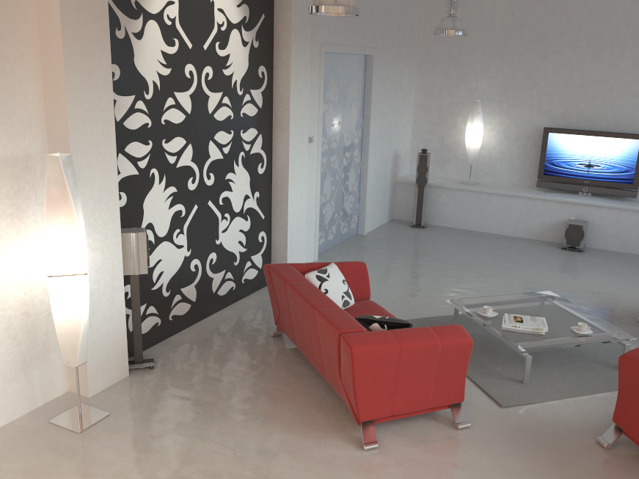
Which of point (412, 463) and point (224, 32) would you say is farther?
point (224, 32)

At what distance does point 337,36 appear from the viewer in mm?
7697

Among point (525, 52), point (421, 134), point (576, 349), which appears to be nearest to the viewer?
point (576, 349)

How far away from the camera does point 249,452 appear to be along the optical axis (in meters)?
4.06

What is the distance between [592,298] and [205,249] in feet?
13.7

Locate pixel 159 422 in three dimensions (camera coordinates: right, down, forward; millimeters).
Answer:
(-1077, 1231, 4376)

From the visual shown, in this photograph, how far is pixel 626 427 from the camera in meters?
4.15

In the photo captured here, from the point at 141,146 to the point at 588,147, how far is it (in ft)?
21.6

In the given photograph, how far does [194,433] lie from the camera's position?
14.0 ft

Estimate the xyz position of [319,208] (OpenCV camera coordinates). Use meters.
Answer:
(0.00, -0.37, 7.90)

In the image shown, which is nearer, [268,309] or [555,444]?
[555,444]

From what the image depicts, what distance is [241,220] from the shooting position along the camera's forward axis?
645 cm

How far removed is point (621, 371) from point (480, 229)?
5.68 meters

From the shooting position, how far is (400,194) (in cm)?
1019

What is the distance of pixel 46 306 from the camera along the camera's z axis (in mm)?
4458

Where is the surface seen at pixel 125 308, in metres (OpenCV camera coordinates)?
(-1.45, 0.51, 4.86)

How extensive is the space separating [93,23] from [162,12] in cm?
93

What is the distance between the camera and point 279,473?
386 cm

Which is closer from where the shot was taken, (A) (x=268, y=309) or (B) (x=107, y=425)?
(B) (x=107, y=425)

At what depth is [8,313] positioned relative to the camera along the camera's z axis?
419 cm

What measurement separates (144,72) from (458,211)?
5999 mm

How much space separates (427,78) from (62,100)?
7104 mm

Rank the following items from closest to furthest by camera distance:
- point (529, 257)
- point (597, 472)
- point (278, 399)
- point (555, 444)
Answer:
point (597, 472), point (555, 444), point (278, 399), point (529, 257)
